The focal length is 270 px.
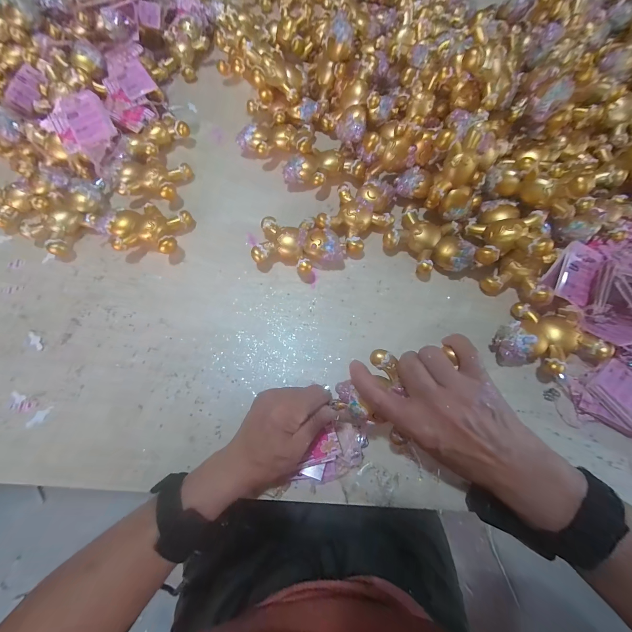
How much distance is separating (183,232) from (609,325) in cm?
54.0

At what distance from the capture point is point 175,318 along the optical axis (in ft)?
1.142

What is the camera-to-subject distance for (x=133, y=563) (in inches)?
8.63

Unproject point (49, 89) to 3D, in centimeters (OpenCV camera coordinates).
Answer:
(-41.6, -35.3, 42.6)

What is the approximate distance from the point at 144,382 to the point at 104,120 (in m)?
0.369

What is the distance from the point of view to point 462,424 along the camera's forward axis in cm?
20.3

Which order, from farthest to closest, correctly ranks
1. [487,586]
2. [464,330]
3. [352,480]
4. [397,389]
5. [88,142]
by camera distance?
[487,586], [88,142], [464,330], [352,480], [397,389]

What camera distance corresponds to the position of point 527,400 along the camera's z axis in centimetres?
31.0

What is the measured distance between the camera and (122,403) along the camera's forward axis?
0.312m

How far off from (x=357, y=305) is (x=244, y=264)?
163 mm

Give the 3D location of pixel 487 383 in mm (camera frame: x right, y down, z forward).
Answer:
(135, 53, 214)

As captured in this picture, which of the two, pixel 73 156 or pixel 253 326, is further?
pixel 73 156

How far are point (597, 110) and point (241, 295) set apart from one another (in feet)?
1.761

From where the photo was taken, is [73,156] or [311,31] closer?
[73,156]

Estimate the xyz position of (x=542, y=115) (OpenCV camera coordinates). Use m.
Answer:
(0.294, -0.261, 0.355)

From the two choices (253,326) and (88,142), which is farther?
(88,142)

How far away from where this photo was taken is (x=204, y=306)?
0.353m

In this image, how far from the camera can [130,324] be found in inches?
13.54

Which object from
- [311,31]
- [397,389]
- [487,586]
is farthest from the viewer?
[487,586]

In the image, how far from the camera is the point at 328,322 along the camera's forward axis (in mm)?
341

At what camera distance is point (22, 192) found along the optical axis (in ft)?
1.281

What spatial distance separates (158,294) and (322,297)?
8.54 inches

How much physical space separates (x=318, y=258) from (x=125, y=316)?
25.6 cm
